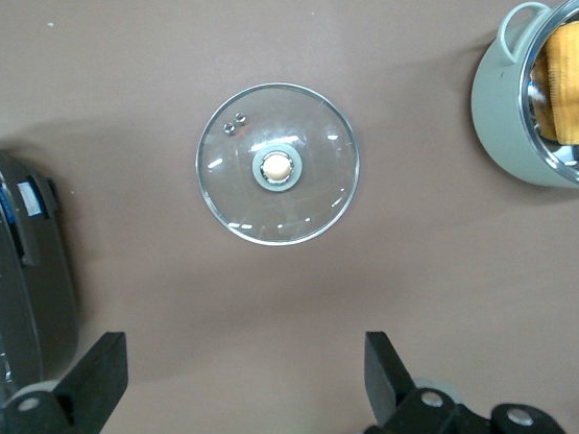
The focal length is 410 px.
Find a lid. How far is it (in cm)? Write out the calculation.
Location: (276, 152)
Edges: (196, 164), (358, 164)
Apparent size = 358 − 196 = 162 px
True size ≈ 23.9 cm
Distance from the camera = focal length × true size / apparent size = 410 × 23.9 / 162 = 60.5 cm
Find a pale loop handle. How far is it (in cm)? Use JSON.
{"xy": [541, 10], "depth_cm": 47.4}
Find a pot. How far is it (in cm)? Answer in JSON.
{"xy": [502, 107], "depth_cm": 50.8}
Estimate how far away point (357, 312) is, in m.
0.62
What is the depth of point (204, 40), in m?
0.58
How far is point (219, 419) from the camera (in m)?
0.64
